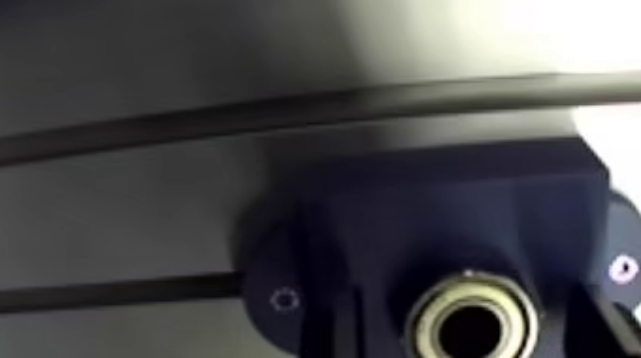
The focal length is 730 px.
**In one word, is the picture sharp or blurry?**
Blurry

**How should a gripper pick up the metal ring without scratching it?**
Gently, by its outer rim

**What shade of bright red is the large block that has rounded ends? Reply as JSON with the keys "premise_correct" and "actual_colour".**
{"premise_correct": false, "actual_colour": "dark navy or black"}

**What depth does the camera see the small screw at (623, 270) at? Give it in millimeters.**
192

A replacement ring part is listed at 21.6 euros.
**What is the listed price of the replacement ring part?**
21.6 euros

